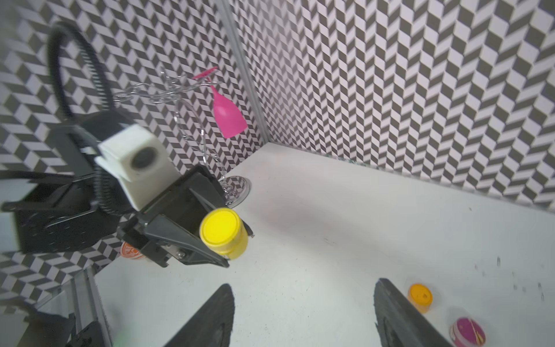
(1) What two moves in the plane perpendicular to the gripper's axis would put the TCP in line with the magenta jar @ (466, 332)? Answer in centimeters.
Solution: 24.7 cm to the right, 21.8 cm down
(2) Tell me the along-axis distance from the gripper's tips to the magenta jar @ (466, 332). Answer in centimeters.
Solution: around 9.7 cm
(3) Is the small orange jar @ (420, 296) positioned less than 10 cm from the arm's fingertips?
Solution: no
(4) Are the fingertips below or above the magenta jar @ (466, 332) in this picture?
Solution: above
